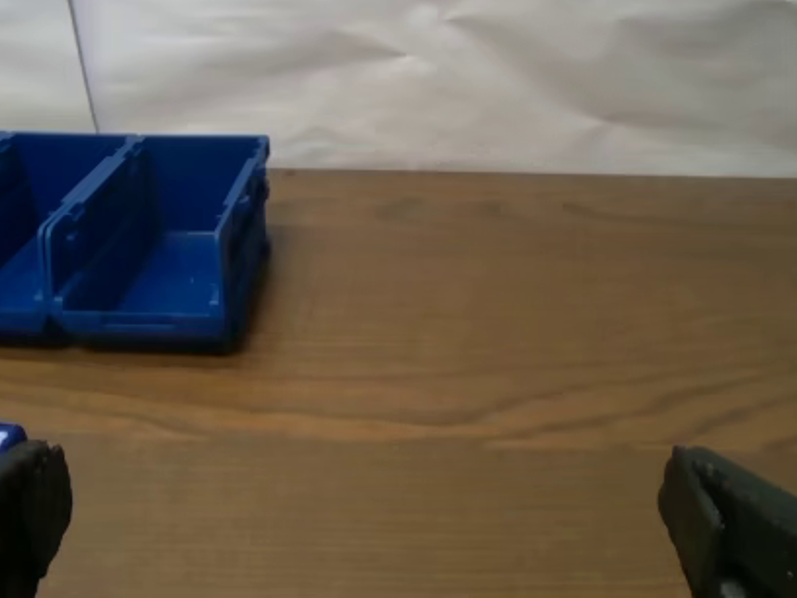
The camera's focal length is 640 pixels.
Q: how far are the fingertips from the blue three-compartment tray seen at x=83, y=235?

about 32.8 centimeters

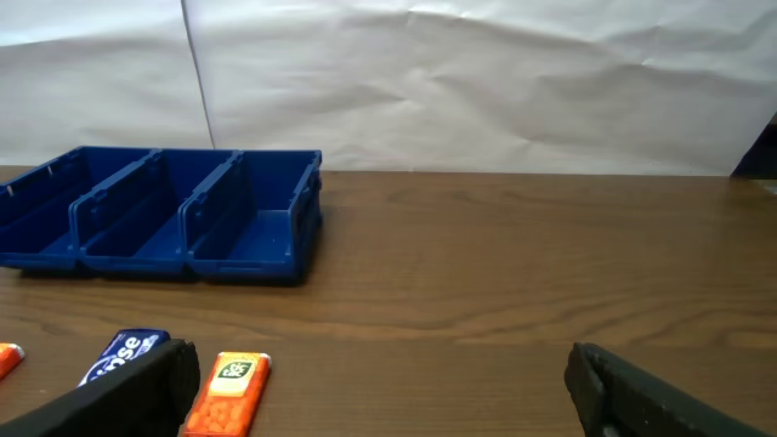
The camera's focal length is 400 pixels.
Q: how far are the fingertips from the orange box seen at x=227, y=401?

about 20.7 centimeters

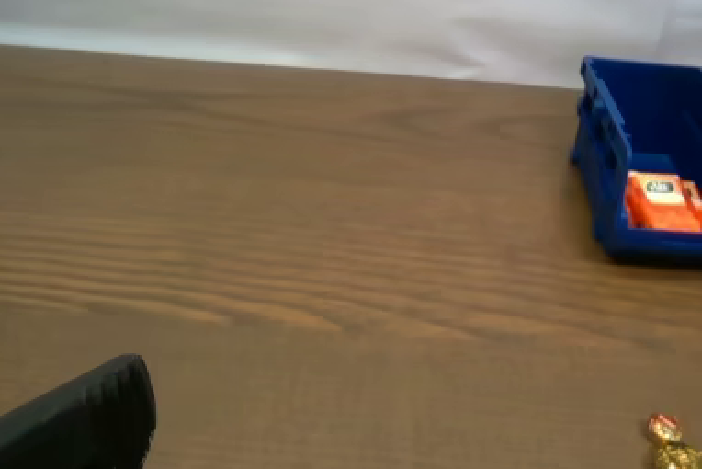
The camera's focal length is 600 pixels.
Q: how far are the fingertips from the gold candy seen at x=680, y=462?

about 20.7 centimeters

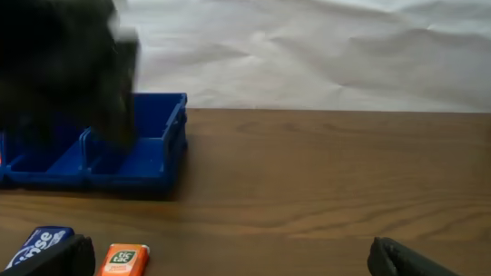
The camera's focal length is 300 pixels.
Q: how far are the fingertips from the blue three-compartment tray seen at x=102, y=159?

about 32.9 centimeters

